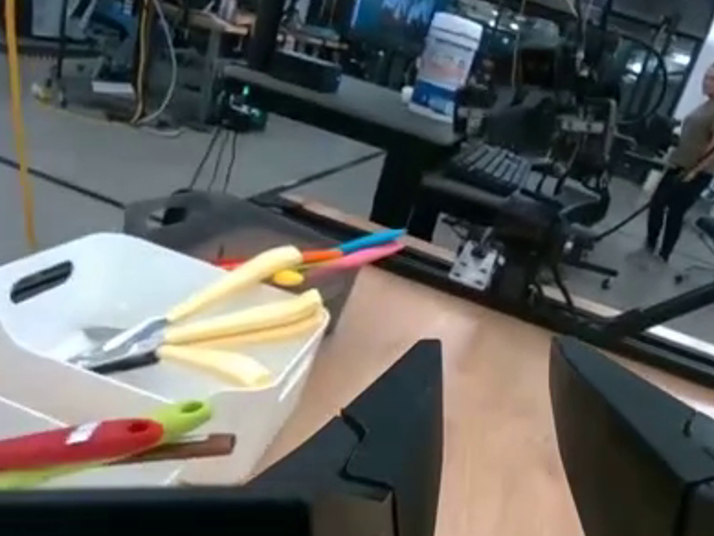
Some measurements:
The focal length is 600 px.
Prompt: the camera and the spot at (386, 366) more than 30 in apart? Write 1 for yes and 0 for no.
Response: 0

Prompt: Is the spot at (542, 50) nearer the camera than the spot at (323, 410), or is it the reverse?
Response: spot at (323, 410)

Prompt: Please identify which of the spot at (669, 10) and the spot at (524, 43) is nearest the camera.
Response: spot at (524, 43)

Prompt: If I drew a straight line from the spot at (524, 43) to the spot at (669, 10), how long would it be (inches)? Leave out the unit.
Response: 174.9

